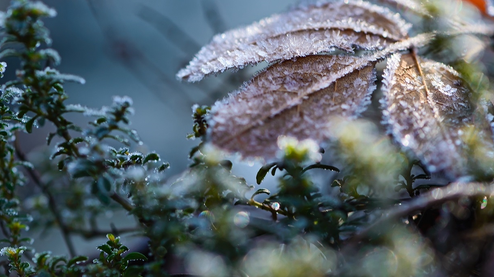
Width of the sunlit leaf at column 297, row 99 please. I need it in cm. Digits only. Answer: 1.6
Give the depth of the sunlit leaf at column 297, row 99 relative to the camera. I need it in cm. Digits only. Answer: 11.8
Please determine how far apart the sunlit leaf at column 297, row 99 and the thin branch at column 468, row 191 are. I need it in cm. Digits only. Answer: 3.3
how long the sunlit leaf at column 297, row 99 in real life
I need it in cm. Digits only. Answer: 4.5
